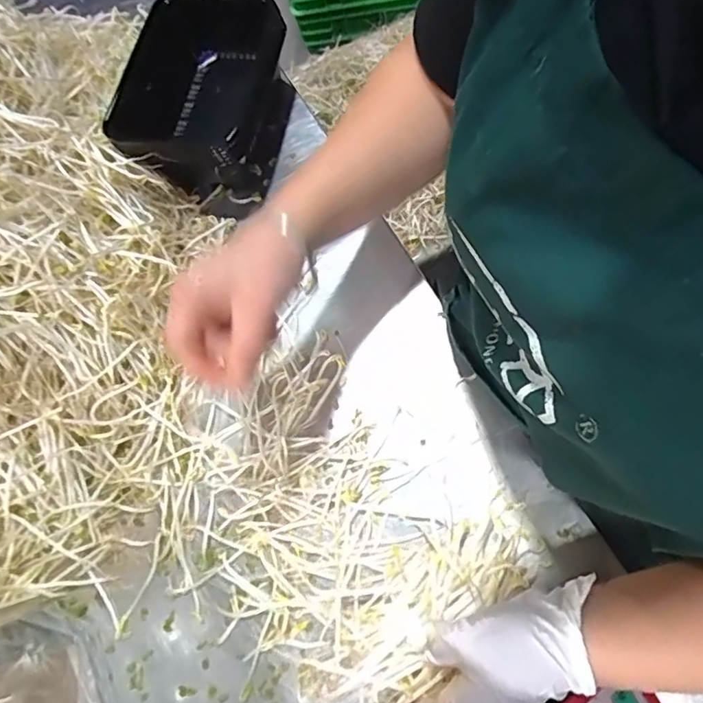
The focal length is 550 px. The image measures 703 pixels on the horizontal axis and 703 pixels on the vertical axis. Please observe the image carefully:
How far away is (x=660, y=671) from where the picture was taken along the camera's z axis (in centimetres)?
28.8

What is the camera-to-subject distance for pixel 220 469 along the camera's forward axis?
0.446 meters

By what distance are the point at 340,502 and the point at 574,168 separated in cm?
30.2

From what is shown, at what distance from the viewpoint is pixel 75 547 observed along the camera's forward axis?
44.2 cm

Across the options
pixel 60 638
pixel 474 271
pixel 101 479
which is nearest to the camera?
pixel 474 271

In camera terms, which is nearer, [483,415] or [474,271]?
[474,271]

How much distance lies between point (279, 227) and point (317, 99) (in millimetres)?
591

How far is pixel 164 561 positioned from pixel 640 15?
44.6 cm

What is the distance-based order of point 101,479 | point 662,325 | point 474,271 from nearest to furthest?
point 662,325 → point 474,271 → point 101,479

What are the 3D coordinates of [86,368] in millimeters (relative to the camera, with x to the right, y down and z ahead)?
(-203, 11, 445)

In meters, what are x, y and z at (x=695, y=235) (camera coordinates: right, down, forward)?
(0.119, -0.040, 0.178)

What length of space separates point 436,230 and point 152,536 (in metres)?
0.502

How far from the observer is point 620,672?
29.5 cm

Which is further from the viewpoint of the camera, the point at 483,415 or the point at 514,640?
the point at 483,415

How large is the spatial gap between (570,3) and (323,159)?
18.2 centimetres

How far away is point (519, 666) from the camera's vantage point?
29.9 cm

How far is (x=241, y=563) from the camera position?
1.391 ft

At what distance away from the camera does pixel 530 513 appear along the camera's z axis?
15.66 inches

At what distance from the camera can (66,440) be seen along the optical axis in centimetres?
44.7

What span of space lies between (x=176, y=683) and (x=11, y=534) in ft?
0.538

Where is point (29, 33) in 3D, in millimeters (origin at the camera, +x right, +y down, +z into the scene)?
(-302, -301, 517)

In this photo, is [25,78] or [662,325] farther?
[25,78]

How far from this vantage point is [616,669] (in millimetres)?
296
